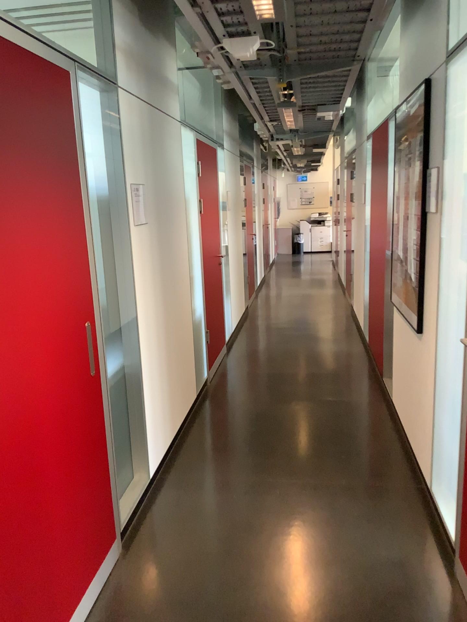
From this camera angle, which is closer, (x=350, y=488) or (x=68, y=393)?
(x=68, y=393)

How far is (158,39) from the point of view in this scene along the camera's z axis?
325 cm

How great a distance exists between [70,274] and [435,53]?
6.19 ft

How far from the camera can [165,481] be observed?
3.00m

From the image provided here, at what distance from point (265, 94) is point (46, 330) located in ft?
9.39

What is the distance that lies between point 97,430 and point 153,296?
3.50 feet

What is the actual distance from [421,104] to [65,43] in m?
1.90

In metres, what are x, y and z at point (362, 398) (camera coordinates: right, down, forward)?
(1.03, 0.75, 4.11)

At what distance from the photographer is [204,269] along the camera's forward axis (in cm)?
464

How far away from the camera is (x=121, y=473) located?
269cm

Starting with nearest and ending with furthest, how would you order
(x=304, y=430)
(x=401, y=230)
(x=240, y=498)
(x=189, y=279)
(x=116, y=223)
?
(x=116, y=223)
(x=240, y=498)
(x=401, y=230)
(x=304, y=430)
(x=189, y=279)

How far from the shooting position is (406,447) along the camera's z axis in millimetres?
3316

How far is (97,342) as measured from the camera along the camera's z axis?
2193 mm

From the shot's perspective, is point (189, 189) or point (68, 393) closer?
point (68, 393)

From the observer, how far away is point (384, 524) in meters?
2.52

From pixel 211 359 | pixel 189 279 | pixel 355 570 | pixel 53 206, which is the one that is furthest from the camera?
pixel 211 359

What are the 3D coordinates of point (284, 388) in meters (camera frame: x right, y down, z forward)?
(0.44, 0.72, 4.39)

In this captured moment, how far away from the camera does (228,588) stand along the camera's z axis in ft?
7.12

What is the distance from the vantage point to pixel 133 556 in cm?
238

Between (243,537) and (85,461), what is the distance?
892 millimetres

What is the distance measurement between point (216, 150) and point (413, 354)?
9.50 ft

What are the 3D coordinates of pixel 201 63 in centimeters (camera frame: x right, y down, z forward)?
(-17, -131, 281)

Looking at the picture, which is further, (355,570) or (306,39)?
(306,39)
